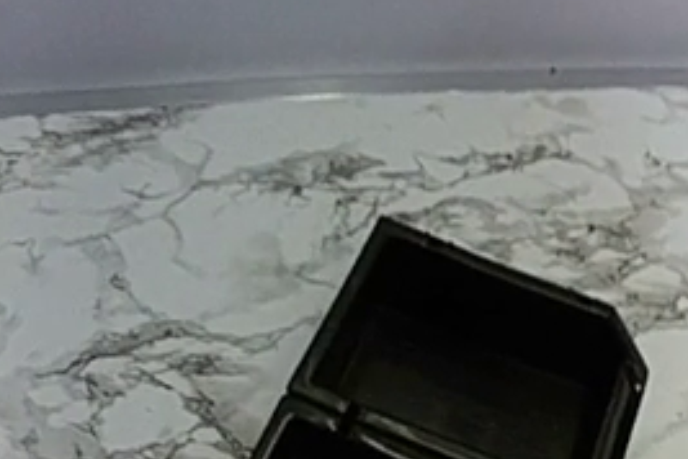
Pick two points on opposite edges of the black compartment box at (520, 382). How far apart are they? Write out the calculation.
True span ≈ 17.8 cm
Endpoints: (338, 295), (626, 433)
Span in pixels = √((626 − 338)² + (433 − 295)²) = 319 px
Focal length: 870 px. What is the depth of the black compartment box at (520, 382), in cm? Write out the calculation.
Depth = focal length × true span ÷ span in pixels = 870 × 17.8 ÷ 319 = 48.5 cm
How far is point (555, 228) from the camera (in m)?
0.601
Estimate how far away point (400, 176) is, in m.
0.611
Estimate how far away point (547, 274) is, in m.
0.576
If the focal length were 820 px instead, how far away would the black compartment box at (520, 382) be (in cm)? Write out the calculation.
Depth = focal length × true span ÷ span in pixels = 820 × 17.8 ÷ 319 = 45.8 cm
